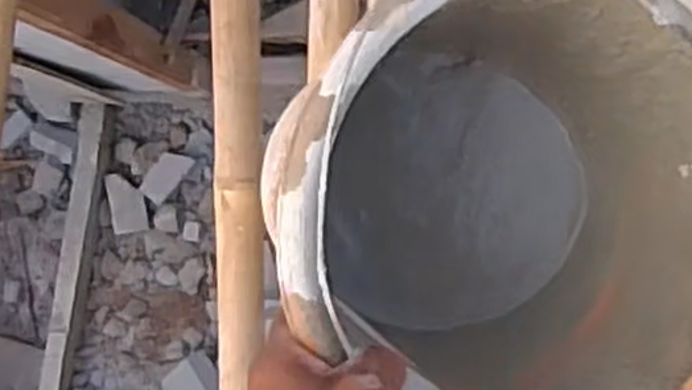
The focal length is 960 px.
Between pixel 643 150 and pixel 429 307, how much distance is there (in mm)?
152

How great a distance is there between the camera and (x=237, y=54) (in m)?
1.154

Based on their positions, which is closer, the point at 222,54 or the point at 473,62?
the point at 473,62

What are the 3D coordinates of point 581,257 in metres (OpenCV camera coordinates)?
(0.139, 0.038, 0.598)

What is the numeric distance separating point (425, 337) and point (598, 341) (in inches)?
4.10

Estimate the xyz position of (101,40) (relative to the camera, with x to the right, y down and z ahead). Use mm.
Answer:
(-513, -325, 1992)

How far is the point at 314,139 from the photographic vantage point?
420 millimetres

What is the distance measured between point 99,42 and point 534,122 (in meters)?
1.559

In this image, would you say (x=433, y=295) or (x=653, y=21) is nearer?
(x=653, y=21)

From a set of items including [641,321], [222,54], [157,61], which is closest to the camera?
[641,321]

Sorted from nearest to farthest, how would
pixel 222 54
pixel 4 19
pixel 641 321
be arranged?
pixel 641 321, pixel 222 54, pixel 4 19

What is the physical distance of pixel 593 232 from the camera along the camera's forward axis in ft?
1.963

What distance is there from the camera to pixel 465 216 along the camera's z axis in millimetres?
607

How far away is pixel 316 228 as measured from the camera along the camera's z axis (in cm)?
41.9

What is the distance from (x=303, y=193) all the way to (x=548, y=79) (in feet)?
0.705

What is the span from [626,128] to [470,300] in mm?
135

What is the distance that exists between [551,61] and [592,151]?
64mm

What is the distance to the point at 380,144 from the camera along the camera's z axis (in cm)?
59.7

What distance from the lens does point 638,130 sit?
0.558 m

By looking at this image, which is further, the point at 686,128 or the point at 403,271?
the point at 403,271

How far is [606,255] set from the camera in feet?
1.923

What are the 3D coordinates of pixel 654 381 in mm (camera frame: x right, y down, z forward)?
(161, 99, 529)

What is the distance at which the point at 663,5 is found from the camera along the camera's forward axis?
0.488 m
